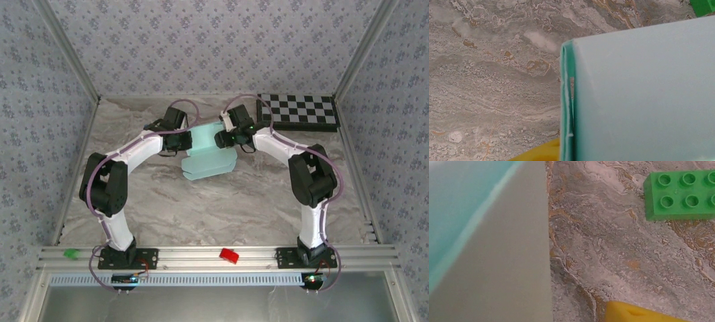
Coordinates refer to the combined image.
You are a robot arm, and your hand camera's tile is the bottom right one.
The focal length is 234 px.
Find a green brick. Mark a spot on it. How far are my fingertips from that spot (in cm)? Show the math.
Where the fingertips would meet: at (543, 314), depth ≈ 9.3 cm
Green brick: at (686, 195), depth ≈ 16.0 cm
Forward = object depth - fingertip depth = 16.0 - 9.3 = 6.7 cm
Right of the fingertips ≈ 10.0 cm
Down from the fingertips ≈ -5.7 cm
Distance = sqrt(forward^2 + right^2 + down^2) = sqrt(6.7^2 + 10.0^2 + (-5.7)^2) = 13.3 cm
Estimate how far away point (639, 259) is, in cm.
17.4
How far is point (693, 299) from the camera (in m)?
0.163
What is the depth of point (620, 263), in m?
0.175
